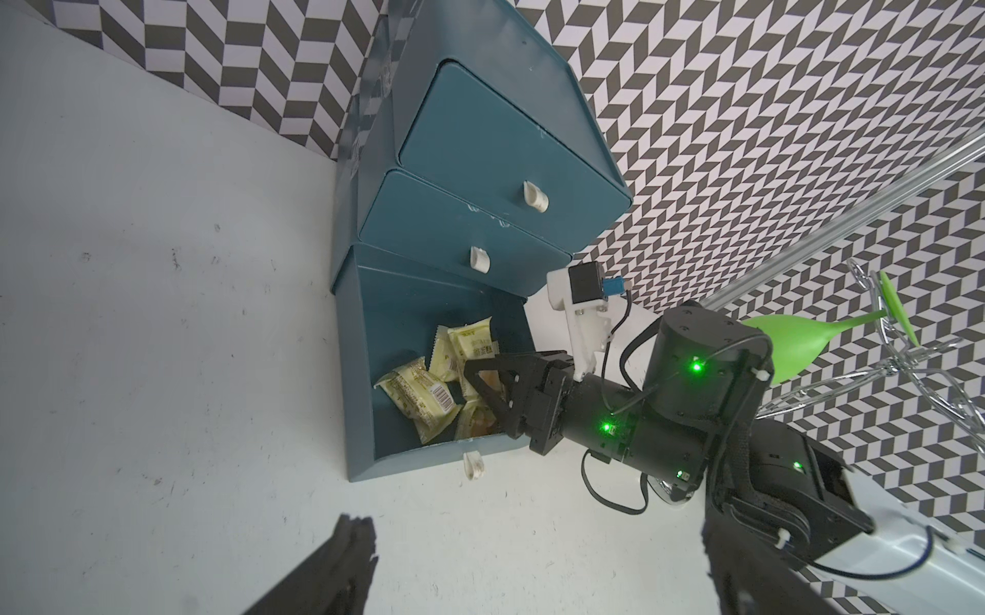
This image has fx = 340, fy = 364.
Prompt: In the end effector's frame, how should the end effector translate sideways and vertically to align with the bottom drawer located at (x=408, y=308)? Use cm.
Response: left 12.0 centimetres; down 7.1 centimetres

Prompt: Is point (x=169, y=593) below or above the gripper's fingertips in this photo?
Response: below

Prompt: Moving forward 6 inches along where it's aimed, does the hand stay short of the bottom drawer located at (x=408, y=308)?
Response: yep

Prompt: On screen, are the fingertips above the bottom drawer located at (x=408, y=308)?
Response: nope

